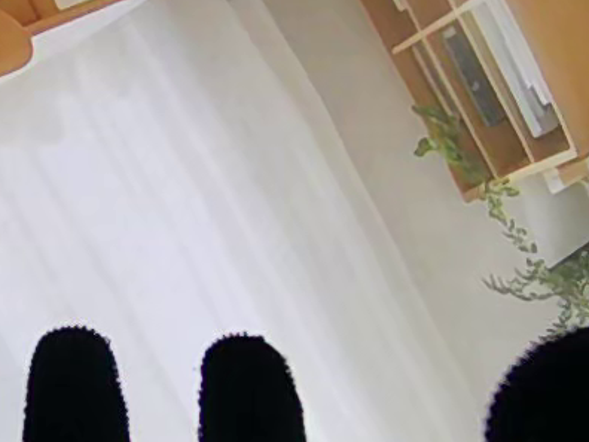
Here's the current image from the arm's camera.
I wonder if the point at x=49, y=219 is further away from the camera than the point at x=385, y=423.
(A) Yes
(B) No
B
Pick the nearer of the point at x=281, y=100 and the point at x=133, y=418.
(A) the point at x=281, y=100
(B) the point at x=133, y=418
B
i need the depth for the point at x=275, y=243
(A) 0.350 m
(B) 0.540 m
B
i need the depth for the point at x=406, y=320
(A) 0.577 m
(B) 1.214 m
A
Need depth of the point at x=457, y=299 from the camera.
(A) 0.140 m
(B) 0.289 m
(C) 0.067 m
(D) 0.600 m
D
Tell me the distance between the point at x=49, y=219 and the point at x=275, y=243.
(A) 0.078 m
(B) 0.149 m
B
